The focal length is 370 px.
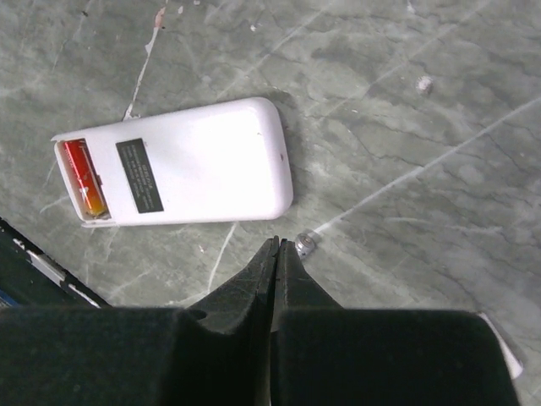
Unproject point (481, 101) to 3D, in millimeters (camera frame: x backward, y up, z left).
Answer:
(-133, 38, -80)

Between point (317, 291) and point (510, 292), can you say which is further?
point (510, 292)

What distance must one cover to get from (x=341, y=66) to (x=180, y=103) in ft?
0.27

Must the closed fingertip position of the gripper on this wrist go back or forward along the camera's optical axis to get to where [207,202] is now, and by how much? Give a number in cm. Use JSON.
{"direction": "forward", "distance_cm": 2.5}

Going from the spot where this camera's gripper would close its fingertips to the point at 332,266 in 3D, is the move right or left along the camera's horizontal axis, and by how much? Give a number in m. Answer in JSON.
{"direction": "right", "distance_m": 0.027}

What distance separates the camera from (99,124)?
0.21 meters

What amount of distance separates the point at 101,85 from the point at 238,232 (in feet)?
0.35

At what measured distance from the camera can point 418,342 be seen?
31 millimetres

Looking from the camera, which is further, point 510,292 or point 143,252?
point 143,252

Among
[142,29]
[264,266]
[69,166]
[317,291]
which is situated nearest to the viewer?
[317,291]

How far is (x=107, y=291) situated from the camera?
0.26 metres

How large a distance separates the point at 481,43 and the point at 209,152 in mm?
115

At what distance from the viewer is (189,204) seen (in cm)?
17.9

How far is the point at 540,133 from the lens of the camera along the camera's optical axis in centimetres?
12.9

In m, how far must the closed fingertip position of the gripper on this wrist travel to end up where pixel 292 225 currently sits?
0.03

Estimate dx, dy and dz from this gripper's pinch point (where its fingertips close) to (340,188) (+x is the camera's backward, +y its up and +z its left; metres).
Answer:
(-0.017, 0.025, -0.028)

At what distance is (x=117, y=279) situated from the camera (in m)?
0.25

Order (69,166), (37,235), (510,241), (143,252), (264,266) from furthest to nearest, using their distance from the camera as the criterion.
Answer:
1. (37,235)
2. (143,252)
3. (69,166)
4. (510,241)
5. (264,266)

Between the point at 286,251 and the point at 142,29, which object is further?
the point at 142,29

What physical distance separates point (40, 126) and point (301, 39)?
0.17m

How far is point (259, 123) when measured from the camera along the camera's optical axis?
152mm

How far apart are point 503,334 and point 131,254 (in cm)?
20.8

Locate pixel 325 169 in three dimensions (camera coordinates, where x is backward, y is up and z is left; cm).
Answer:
(-16.6, 1.5, -2.5)

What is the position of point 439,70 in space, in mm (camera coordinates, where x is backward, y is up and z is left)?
(-135, 50, -64)

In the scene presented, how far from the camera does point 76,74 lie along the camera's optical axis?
0.662 feet

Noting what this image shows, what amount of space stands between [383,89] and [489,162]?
5.1cm

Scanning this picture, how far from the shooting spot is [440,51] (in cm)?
13.2
